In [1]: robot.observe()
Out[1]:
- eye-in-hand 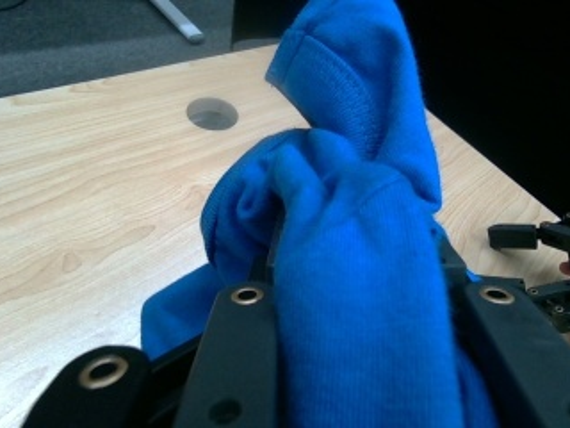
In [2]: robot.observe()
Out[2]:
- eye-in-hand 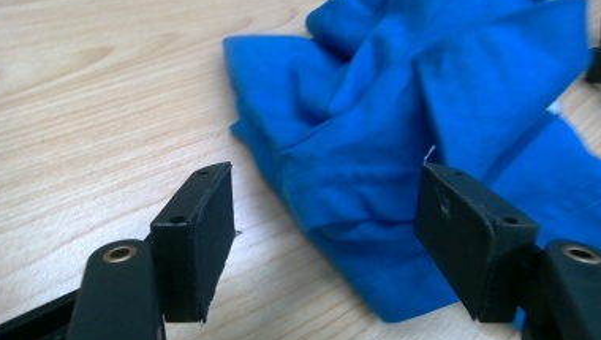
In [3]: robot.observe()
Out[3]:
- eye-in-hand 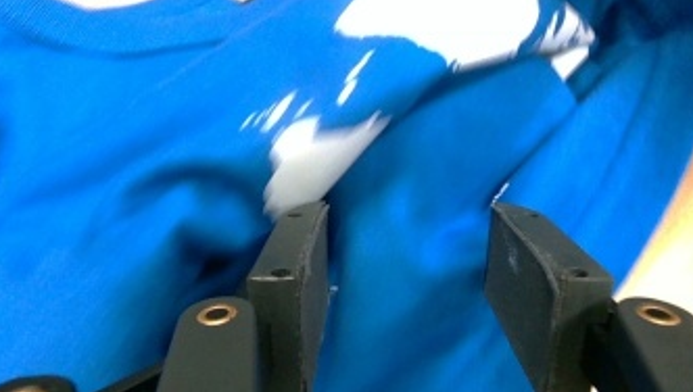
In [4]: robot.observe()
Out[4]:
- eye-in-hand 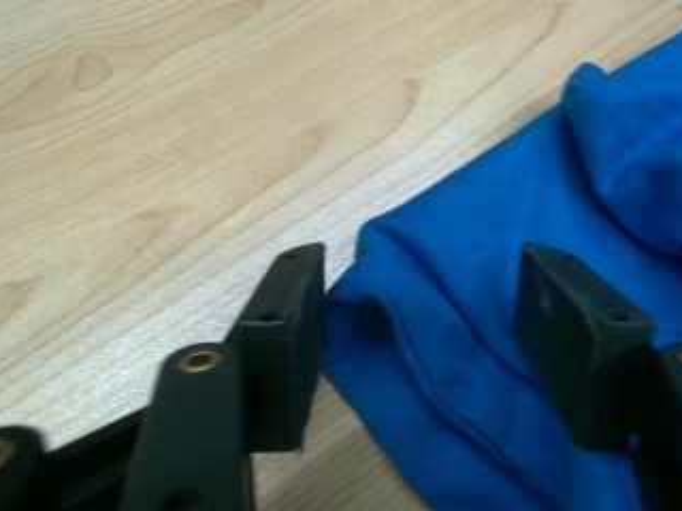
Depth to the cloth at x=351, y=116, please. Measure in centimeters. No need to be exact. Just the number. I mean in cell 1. 10
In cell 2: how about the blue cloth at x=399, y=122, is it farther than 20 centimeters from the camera nope
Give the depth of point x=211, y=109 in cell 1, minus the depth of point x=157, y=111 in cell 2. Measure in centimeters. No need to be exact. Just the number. 23
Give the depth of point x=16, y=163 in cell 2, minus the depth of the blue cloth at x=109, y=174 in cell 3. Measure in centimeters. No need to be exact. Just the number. 2
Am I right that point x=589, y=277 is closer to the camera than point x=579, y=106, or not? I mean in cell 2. yep
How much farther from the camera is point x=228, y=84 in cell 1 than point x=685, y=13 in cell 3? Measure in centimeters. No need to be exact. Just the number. 27
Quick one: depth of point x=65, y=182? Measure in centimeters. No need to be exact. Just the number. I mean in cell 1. 30
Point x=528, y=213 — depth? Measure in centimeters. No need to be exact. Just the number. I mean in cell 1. 40
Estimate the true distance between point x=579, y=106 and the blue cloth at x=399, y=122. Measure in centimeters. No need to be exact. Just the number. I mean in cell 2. 19
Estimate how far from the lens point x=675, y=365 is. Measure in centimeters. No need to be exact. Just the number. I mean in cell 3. 5
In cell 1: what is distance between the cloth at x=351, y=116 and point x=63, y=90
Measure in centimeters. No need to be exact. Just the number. 35
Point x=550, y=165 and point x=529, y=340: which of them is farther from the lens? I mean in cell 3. point x=550, y=165
